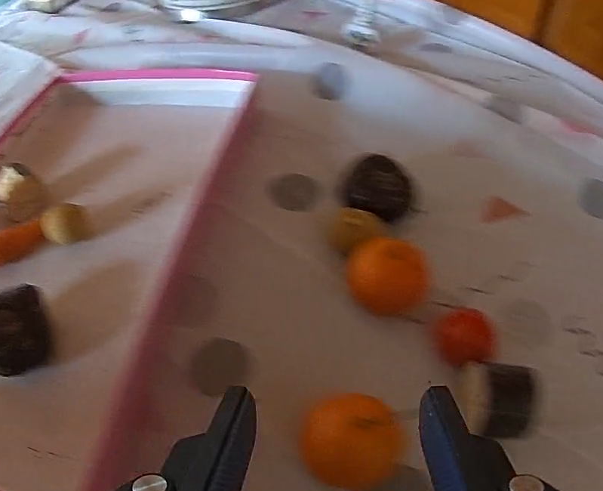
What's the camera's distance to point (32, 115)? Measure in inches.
It's about 12.8 inches away.
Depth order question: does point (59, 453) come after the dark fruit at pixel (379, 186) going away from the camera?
Nope.
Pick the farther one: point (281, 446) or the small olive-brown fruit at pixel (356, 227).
The small olive-brown fruit at pixel (356, 227), by depth.
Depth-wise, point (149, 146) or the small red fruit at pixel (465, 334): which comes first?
The small red fruit at pixel (465, 334) is closest.
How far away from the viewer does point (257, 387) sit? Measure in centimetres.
It's roughly 21.0 centimetres from the lens.
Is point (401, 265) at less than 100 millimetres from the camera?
Nope.
